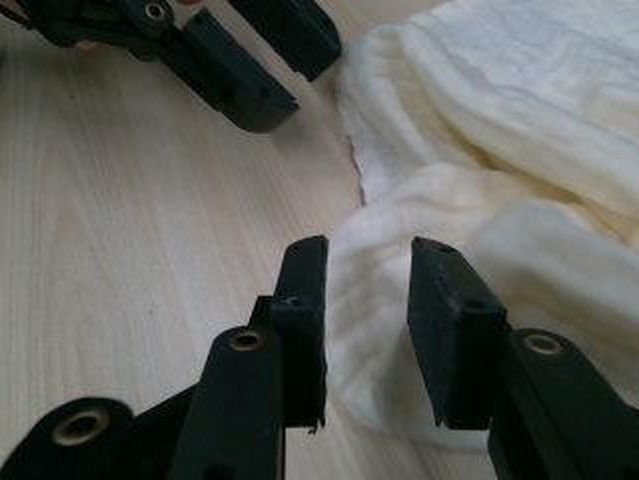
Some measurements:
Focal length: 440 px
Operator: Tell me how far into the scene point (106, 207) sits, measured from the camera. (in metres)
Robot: 0.182 metres.
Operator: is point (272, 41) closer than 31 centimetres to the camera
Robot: Yes.
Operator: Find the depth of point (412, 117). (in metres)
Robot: 0.164 metres.
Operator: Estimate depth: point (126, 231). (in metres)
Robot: 0.174 metres.
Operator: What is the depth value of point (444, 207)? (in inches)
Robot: 5.6 inches.
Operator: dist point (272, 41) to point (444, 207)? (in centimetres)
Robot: 8.9 centimetres.
